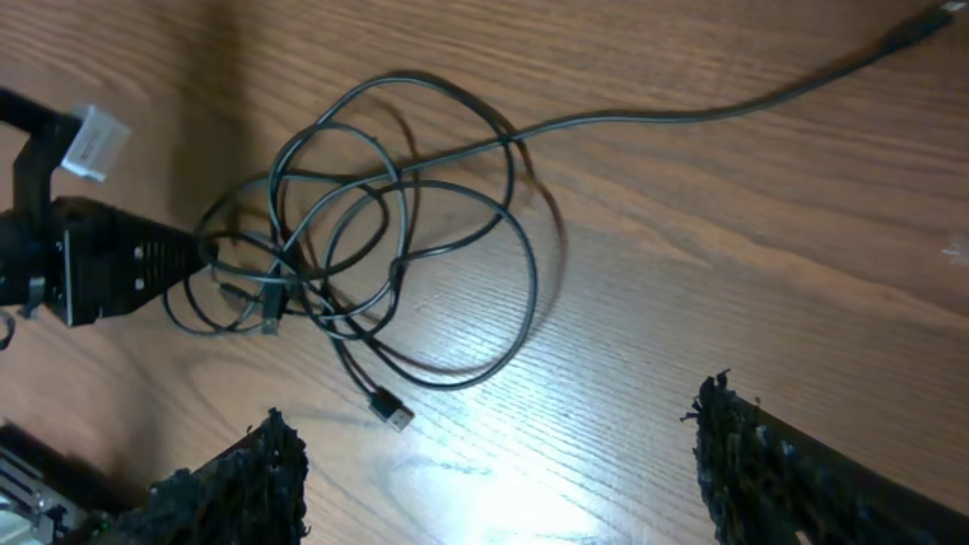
Horizontal alignment with the black USB plug located at (388, 407) requires moving which way, left or right?
Hmm, left.
With 140 mm more along my pointing direction, would I still be short of the black USB plug located at (388, 407)?
Yes.
